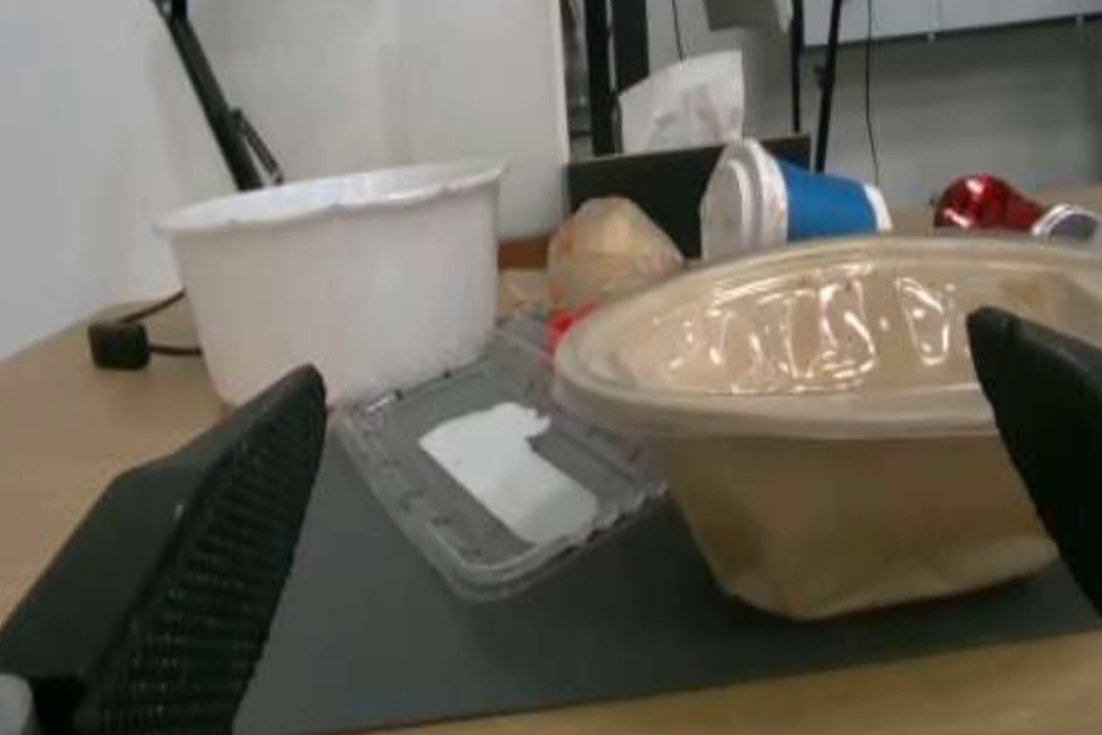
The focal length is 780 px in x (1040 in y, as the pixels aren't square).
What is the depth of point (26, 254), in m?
0.811
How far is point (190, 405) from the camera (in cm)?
51.7
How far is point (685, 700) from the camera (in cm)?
22.4
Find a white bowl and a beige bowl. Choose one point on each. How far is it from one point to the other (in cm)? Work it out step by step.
White bowl: at (361, 277), depth ≈ 44.1 cm
Beige bowl: at (824, 489), depth ≈ 20.8 cm
Gap across the image ≈ 19.5 cm
Depth gap = 44.1 - 20.8 = 23.3 cm
Total distance = sqrt(gap across the image^2 + depth gap^2) = sqrt(19.5^2 + 23.3^2) = 30.4 cm
